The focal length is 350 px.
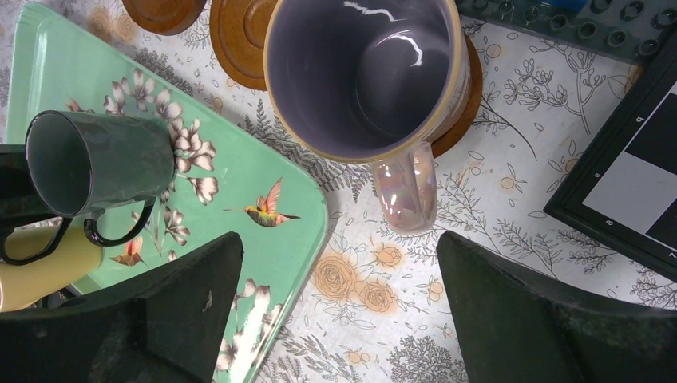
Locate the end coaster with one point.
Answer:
(460, 120)

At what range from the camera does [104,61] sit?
1.218 ft

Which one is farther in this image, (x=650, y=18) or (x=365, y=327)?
(x=365, y=327)

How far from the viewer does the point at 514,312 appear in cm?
8.3

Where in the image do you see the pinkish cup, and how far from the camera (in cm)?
[364, 76], 24.8 cm

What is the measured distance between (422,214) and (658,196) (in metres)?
0.142

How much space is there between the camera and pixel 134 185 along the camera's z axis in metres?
0.313

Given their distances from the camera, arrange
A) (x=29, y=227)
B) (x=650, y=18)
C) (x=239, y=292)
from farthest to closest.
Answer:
(x=29, y=227) → (x=239, y=292) → (x=650, y=18)

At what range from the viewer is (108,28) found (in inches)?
14.40

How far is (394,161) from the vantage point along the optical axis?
155 millimetres

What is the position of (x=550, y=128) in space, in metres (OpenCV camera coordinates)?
(0.137, -0.044, 0.224)

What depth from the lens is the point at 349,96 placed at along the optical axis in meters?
0.245

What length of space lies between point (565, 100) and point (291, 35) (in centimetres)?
17.6

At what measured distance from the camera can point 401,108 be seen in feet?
0.808

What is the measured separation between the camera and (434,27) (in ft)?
0.706

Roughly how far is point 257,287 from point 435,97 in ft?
0.787

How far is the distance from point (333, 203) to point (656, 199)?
0.212 meters

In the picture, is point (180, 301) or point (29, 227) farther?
point (29, 227)

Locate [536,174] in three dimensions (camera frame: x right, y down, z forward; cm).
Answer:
(13.2, -1.4, 23.2)
